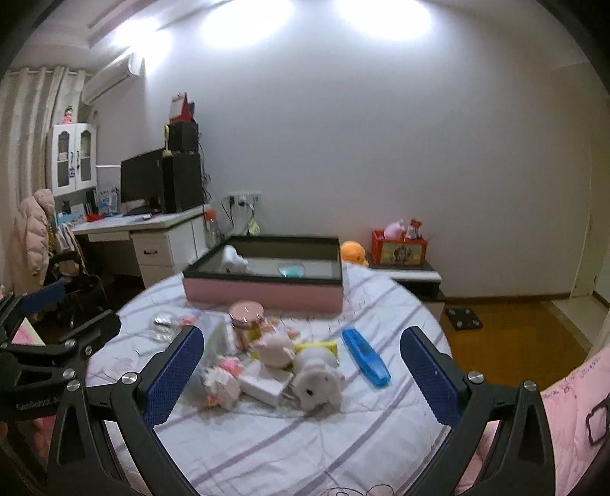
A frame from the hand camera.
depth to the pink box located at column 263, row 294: 372 mm.
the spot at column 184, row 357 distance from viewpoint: 85 mm.
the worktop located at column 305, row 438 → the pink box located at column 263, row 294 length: 239 mm.
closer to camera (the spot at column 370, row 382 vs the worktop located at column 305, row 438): The worktop located at column 305, row 438.
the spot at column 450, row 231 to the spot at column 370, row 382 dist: 1562 mm.
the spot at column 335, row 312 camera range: 365 mm.
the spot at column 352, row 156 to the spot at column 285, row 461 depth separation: 1187 mm.
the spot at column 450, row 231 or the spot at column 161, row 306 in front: The spot at column 161, row 306.
